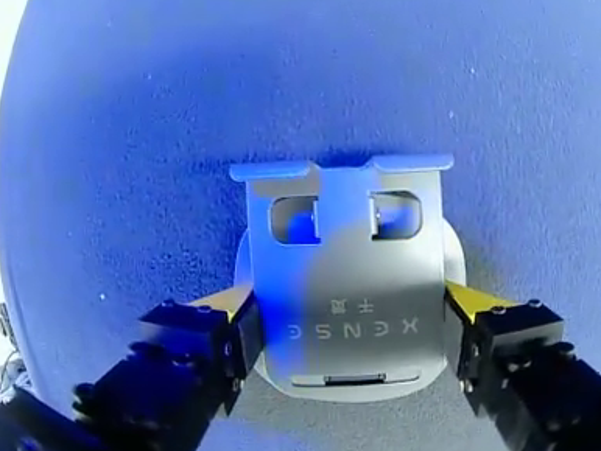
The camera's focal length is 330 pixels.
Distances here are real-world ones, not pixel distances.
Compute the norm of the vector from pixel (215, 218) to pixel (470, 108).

10.1cm.

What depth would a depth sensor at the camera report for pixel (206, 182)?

11.6cm.

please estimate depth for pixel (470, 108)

10.1cm.

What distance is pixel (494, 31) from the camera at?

9.5cm.

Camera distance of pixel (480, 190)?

10.3cm.

